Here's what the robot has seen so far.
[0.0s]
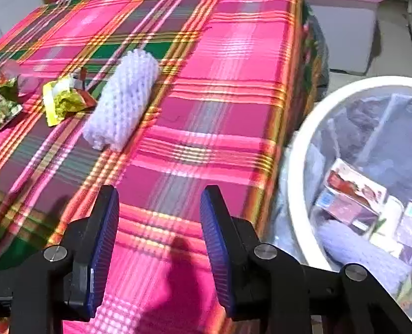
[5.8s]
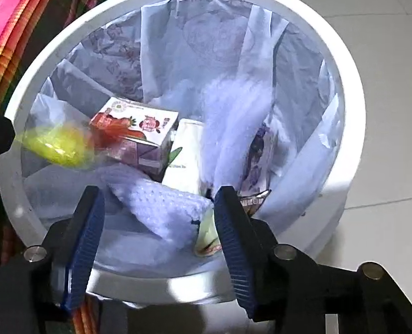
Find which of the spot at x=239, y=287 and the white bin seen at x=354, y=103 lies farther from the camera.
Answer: the white bin seen at x=354, y=103
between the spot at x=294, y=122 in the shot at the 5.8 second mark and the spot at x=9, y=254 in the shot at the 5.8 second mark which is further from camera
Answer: the spot at x=294, y=122 in the shot at the 5.8 second mark
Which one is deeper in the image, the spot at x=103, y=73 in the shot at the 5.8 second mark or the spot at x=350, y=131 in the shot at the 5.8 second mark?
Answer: the spot at x=103, y=73 in the shot at the 5.8 second mark
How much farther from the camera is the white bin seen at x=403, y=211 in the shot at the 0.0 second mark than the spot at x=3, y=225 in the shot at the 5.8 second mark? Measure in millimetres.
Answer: 112 mm
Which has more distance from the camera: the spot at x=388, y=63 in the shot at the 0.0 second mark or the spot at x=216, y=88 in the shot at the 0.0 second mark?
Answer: the spot at x=388, y=63 in the shot at the 0.0 second mark
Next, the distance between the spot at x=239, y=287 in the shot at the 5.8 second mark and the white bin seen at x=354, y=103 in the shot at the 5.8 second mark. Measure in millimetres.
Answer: around 119 mm
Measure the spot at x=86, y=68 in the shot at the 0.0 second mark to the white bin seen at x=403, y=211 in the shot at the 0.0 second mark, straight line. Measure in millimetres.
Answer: around 418 mm
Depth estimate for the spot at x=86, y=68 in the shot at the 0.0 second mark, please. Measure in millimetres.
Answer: around 346 mm
